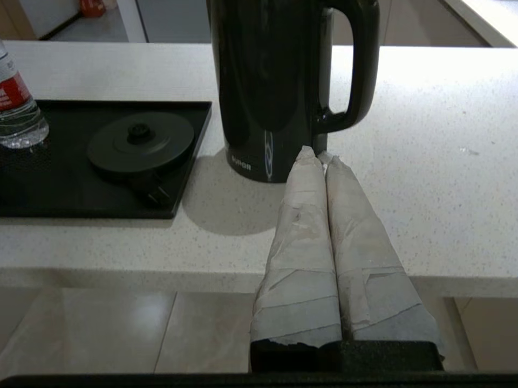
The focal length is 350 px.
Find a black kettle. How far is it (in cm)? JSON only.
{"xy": [269, 33], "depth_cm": 31.5}
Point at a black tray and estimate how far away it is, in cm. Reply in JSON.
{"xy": [46, 184], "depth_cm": 42.6}
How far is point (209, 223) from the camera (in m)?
0.385
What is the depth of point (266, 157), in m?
0.405
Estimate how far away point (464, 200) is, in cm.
41.2
